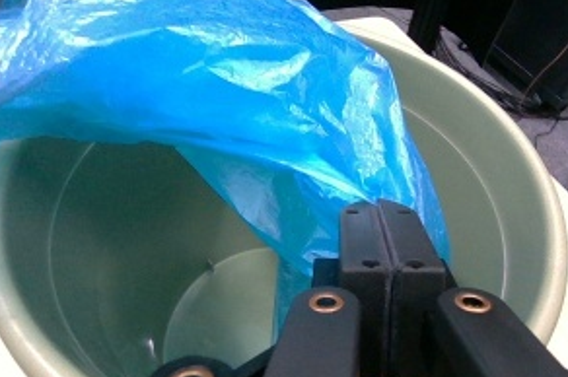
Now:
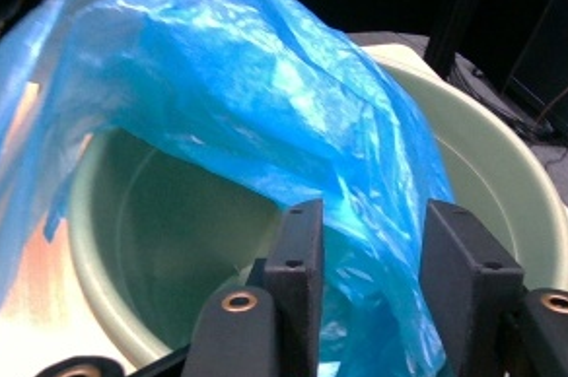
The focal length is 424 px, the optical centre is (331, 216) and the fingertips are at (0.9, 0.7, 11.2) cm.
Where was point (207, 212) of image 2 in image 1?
[162, 209]
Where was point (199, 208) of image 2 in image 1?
[152, 204]
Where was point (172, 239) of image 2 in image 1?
[121, 241]
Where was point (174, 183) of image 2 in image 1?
[120, 180]
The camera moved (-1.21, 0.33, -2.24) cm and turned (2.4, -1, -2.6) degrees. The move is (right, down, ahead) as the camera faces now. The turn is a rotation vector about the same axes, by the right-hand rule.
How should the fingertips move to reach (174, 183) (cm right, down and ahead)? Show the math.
Match in image 1: (120, 180)
Lens distortion: small
Corrected for the turn = (120, 180) rotated by (-2.4, 1, 2.6) degrees = (131, 189)
Disparity in x = 131 - 174 = -43 px
Pixels from centre = 131 - 331 = -200 px
Depth = (focal length · move right - pixels from centre · move ahead) / disparity = (424 · (-1.21) - (-200) · (-2.24)) / (-43) = (-513.04 - 448) / (-43) = -961.04 / (-43) = 22.3 cm
Right of the camera = (x - centre x) · depth / focal length = (174 - 331) · 22.3 / 424 = -8.3 cm
Down from the camera = (y - centre y) · depth / focal length = (183 - 216) · 22.3 / 424 = -1.7 cm
Offset = (right, down, depth) - fingertips = (-8.3, -1.7, 22.3) - (0.9, 0.7, 11.2) = (-9.2, -2.4, 11.1) cm
If I closed now, would that point be between the fingertips? no
